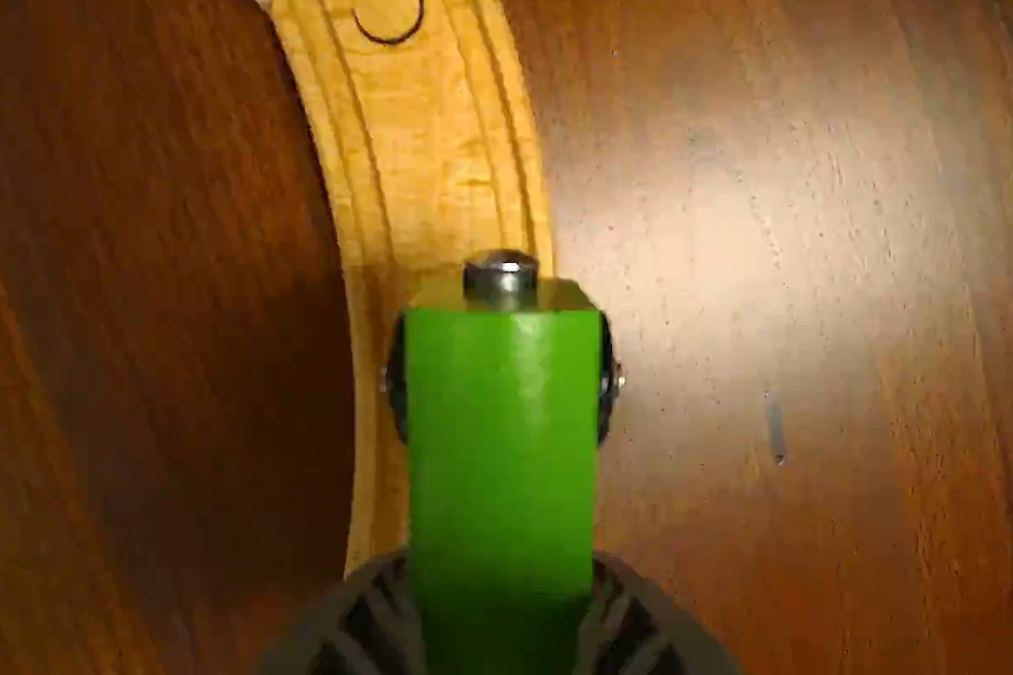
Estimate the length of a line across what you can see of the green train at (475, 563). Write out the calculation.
Physical span: about 2.3 cm
Edge pixels: (410, 569), (593, 553)
Apparent span = sqrt((593 - 410)^2 + (569 - 553)^2) = 184 px
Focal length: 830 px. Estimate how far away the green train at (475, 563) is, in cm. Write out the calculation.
Depth = focal length * physical span / apparent span = 830 * 2.3 / 184 = 10.4 cm
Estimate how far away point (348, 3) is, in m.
0.15
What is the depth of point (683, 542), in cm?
17.7
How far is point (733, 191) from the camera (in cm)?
16.7
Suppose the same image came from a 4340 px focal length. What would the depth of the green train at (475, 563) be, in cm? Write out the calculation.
Depth = focal length * physical span / apparent span = 4340 * 2.3 / 184 = 54.2 cm
